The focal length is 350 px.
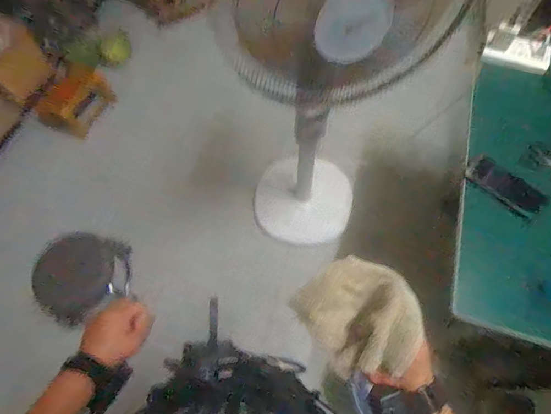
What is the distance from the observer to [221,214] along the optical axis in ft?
4.53

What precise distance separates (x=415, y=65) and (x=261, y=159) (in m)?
0.65

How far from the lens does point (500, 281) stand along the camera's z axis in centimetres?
92.4

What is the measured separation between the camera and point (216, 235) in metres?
1.44

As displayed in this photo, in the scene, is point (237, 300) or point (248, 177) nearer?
point (248, 177)

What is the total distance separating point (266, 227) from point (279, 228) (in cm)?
5.7

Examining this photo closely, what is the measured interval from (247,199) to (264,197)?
0.231 feet

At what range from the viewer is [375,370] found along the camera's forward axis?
1.205 ft

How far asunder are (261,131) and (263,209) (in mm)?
360

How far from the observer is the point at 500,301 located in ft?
2.99

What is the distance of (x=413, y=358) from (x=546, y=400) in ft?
2.62

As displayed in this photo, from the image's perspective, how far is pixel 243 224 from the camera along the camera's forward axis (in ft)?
4.70

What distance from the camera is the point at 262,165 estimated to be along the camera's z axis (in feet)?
4.31

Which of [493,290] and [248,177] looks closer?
[493,290]

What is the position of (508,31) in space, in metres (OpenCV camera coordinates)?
(0.593, -0.447, 0.883)

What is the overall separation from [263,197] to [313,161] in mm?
247

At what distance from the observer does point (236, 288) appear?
1.50m

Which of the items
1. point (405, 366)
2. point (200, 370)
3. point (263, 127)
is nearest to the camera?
point (405, 366)

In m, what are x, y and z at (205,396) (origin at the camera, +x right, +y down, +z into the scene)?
(-0.084, 0.227, 0.417)

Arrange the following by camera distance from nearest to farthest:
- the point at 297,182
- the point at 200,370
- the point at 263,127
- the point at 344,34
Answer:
the point at 200,370 → the point at 344,34 → the point at 263,127 → the point at 297,182

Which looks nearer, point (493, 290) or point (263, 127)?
point (493, 290)

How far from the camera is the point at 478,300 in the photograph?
3.133 ft

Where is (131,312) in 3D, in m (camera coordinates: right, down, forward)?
(-0.221, 0.162, 0.530)
